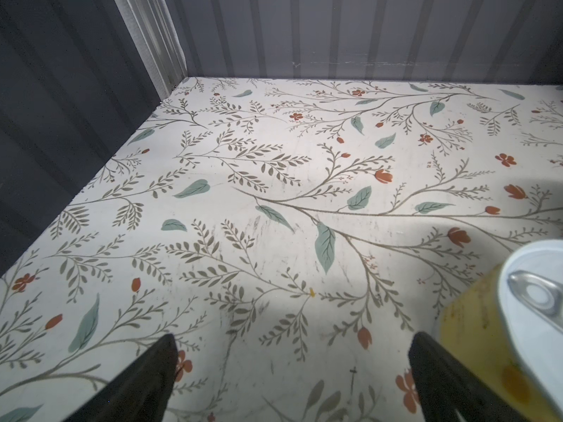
What distance is the yellow-sided can seen at 547,329 from the camera at? -> The distance from the camera to the yellow-sided can seen at 547,329 is 3.1 inches.
Distance of the point at 553,102 from the lens? -> From the viewpoint of this photo, the point at 553,102 is 10.1 inches away.
Let me know the depth of the point at 405,48. -> The distance between the lens and the point at 405,48 is 12.9 inches.
Which is nearer to the camera, would you say: the point at 163,364 or the point at 448,159? -> The nearer to the camera, of the point at 163,364 and the point at 448,159, is the point at 163,364.
The point at 508,73 is how far from the camera? -> The distance between the lens and the point at 508,73 is 12.6 inches.
How do the point at 90,139 and the point at 133,186 compare, which is closer to the camera? -> Of the point at 90,139 and the point at 133,186, the camera is closer to the point at 133,186.
